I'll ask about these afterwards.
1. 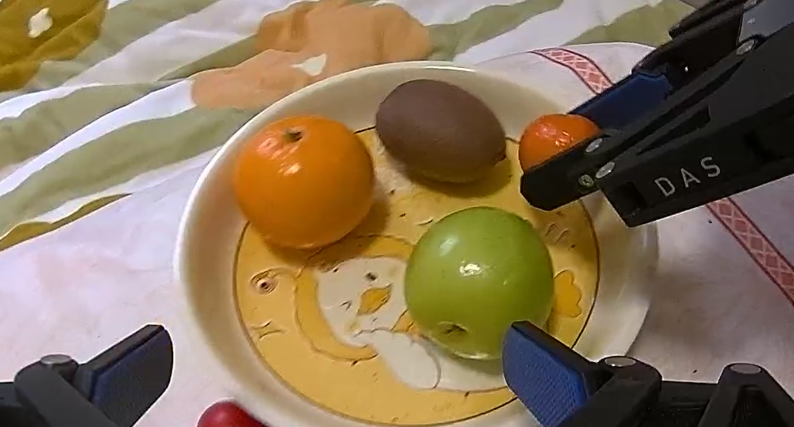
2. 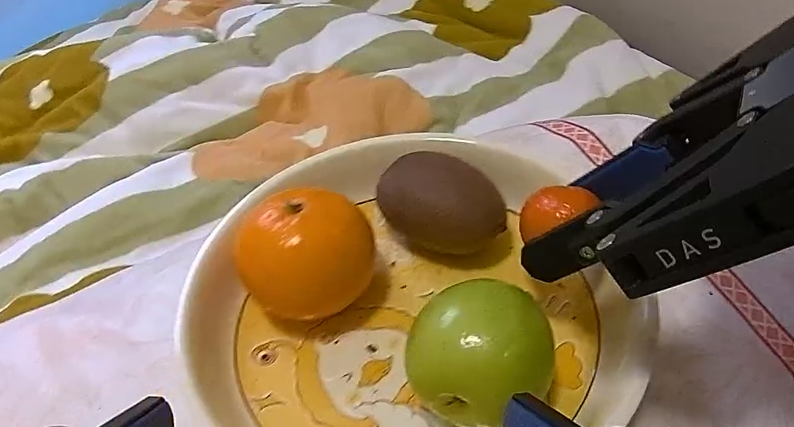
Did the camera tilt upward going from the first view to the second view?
yes

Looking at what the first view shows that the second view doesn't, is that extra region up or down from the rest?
down

